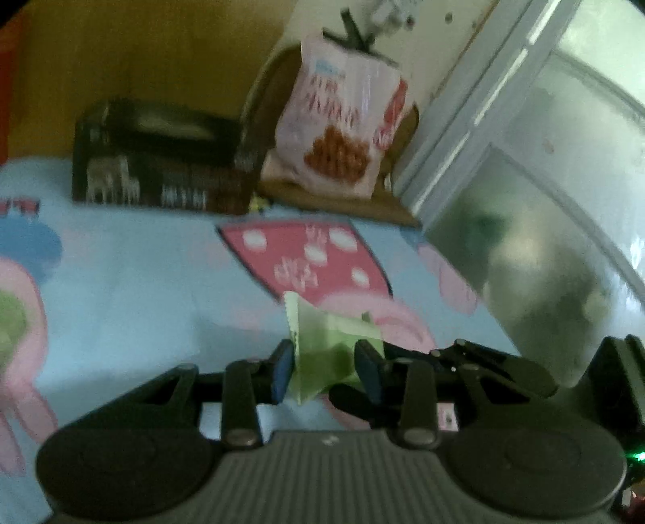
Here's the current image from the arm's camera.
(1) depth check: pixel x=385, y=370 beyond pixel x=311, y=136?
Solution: Nope
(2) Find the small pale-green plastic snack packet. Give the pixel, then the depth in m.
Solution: x=323, y=347, 0.152 m
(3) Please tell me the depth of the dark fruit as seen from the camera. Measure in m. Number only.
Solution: No dark fruit in view
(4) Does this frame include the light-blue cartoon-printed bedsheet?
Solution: Yep
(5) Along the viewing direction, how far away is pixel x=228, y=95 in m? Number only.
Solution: 0.363
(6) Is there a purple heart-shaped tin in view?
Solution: Nope
